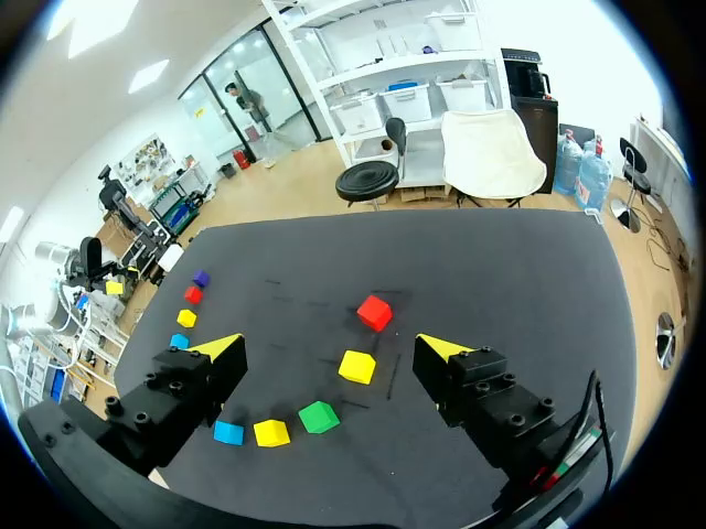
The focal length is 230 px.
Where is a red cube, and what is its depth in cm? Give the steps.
Pixel: (373, 313)
Edges: (365, 324), (386, 302)
Span in the image = sqrt((386 - 365)**2 + (324 - 302)**2) = 30 px
True span ~ 3.8 cm
Depth = focal length * true span / span in the image = 230 * 3.8 / 30 = 29.1 cm
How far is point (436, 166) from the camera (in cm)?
149.2
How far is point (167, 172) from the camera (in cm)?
354.7
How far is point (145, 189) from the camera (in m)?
3.21
